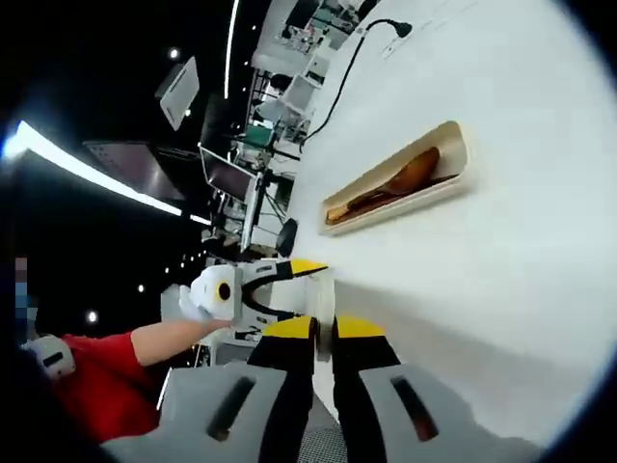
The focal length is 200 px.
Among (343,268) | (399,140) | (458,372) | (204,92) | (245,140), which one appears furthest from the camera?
(204,92)

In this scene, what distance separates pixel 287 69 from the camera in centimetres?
453.4

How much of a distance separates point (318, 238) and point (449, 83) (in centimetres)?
30.6

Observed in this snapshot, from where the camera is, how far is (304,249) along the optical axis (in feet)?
1.362

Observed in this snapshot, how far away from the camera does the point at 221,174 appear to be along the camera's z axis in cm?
73.9

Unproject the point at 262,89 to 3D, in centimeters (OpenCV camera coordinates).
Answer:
(-171.3, -413.5, 504.4)

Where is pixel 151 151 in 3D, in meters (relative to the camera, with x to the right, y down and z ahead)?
(-2.758, -1.206, 2.355)

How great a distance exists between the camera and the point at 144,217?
2.978 m

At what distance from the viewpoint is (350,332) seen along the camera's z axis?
0.087 m

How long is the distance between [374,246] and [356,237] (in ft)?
0.132

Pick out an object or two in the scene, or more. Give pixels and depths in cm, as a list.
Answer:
- lid (323,299): 11.6 cm

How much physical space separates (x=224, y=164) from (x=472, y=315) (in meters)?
0.758

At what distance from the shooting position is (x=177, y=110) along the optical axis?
2325 millimetres

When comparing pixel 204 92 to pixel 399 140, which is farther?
pixel 204 92

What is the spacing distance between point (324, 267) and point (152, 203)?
372.0 cm

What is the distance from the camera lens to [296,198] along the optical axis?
59.7cm

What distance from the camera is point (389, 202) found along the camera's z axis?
0.186m

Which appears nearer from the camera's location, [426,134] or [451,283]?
[451,283]
